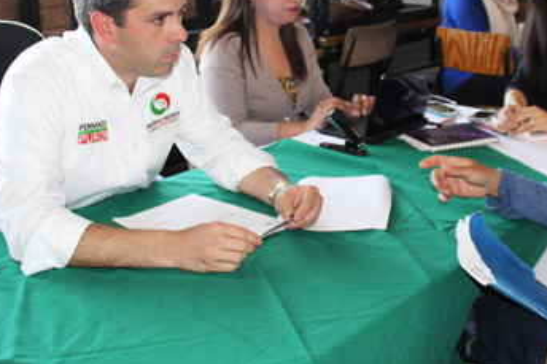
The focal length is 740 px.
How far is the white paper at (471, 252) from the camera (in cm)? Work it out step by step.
Edges: (460, 219), (484, 286)
Physical span ≈ 11.4 cm
Apparent span = √((484 - 460)² + (286 - 219)²) = 71 px
Distance from the camera = focal length × physical span / apparent span = 740 × 11.4 / 71 = 118.8 cm
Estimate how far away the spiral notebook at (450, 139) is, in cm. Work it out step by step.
Edges: (407, 143), (498, 135)
Physical span ≈ 26.1 cm
Apparent span = √((498 - 407)² + (143 - 135)²) = 91 px
Distance from the camera = focal length × physical span / apparent span = 740 × 26.1 / 91 = 212.2 cm
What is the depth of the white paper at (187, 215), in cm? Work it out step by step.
Edges: (114, 218), (282, 229)
Physical span ≈ 34.5 cm
Apparent span = √((282 - 114)² + (229 - 218)²) = 168 px
Distance from the camera = focal length × physical span / apparent span = 740 × 34.5 / 168 = 152.0 cm
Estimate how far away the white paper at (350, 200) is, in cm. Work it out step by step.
Edges: (298, 184), (389, 182)
Physical span ≈ 19.7 cm
Apparent span = √((389 - 298)² + (184 - 182)²) = 91 px
Distance from the camera = focal length × physical span / apparent span = 740 × 19.7 / 91 = 160.2 cm
